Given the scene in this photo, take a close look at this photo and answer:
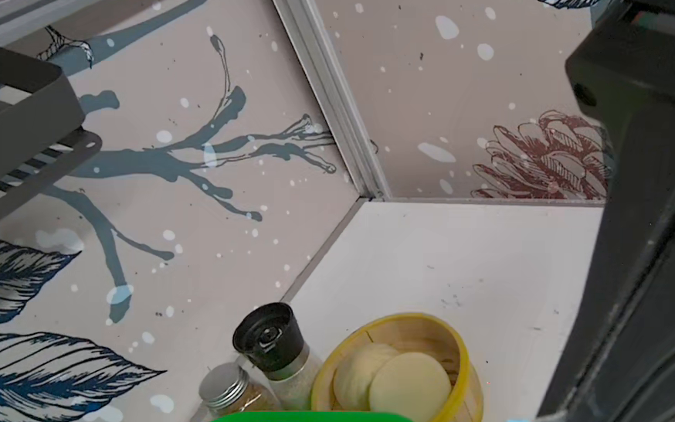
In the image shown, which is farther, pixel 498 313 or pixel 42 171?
pixel 498 313

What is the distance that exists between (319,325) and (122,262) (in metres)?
0.233

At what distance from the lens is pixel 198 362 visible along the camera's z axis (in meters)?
0.755

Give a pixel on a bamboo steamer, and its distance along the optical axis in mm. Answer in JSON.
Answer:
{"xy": [452, 401], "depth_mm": 462}

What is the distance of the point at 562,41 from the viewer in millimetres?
652

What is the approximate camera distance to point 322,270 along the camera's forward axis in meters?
0.827

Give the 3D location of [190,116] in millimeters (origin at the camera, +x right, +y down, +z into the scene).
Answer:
(-174, -111, 776)

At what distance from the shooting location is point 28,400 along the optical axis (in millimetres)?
621

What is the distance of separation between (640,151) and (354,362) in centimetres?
48.0

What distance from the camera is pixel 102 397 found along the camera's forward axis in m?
0.669

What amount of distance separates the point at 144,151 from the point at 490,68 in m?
0.452

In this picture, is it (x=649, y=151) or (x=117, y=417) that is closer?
(x=649, y=151)

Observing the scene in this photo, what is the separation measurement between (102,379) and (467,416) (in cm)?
41.9

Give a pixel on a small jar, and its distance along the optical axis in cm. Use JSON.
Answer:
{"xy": [225, 389], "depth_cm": 53.0}

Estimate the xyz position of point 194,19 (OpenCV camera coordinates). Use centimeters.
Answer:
(-16.7, -22.6, 78.0)

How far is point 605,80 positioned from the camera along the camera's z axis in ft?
0.369

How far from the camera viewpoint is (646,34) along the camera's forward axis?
0.353ft

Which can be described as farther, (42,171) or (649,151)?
(42,171)

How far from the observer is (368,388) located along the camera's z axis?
518 mm
